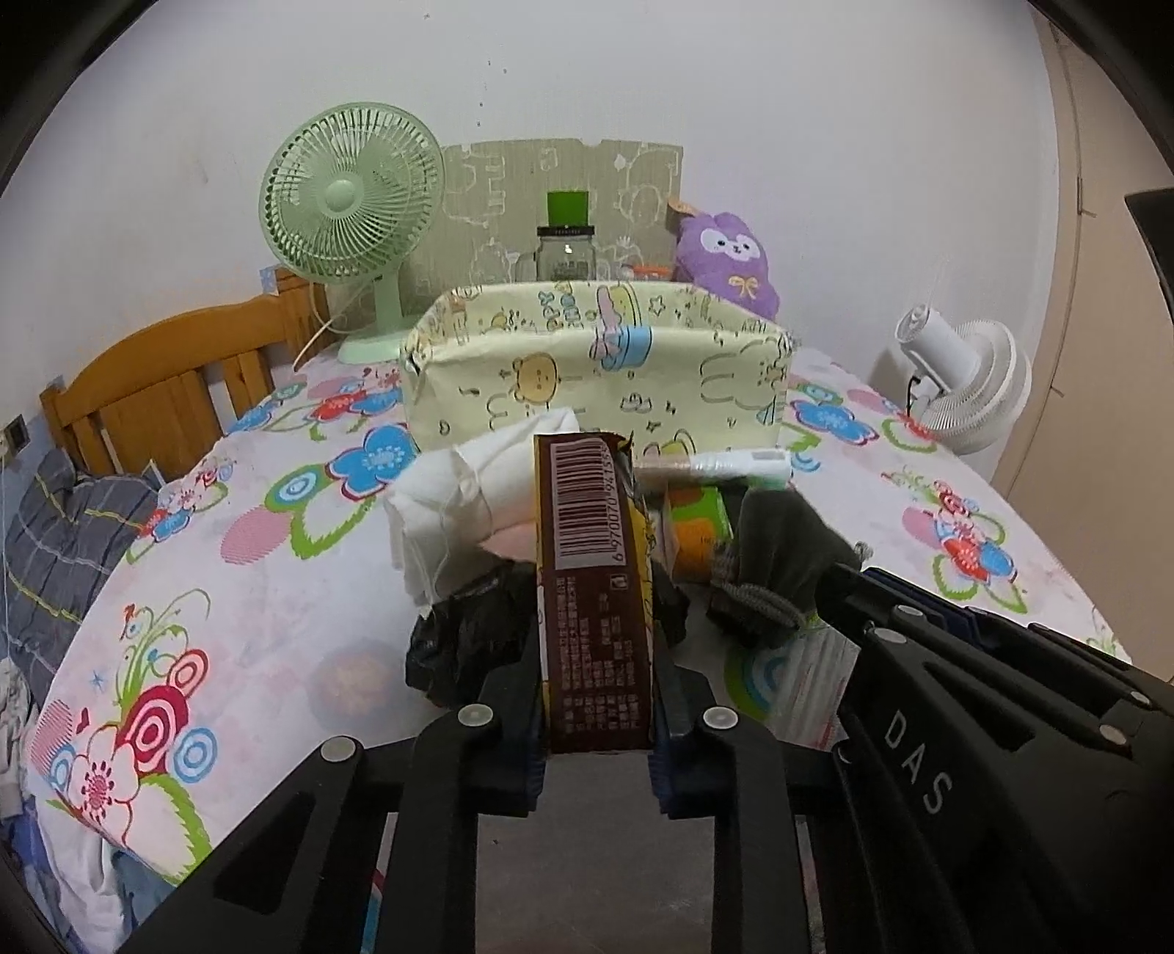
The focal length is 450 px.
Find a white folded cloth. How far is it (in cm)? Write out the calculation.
Position in the image: (456, 500)
Opposite edges: (464, 443), (516, 561)
Apparent span = √((516 − 464)² + (561 − 443)²) = 129 px
Physical span ≈ 4.2 cm
Depth = focal length × physical span ÷ apparent span = 450 × 4.2 ÷ 129 = 14.7 cm
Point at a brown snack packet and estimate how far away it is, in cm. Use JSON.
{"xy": [593, 579], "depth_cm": 9.0}
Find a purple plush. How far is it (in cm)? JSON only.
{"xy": [726, 257], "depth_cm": 52.0}
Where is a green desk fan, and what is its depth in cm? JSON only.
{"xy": [352, 213], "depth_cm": 33.6}
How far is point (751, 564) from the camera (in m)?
0.151
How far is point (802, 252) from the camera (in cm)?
61.5
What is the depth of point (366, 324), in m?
0.596
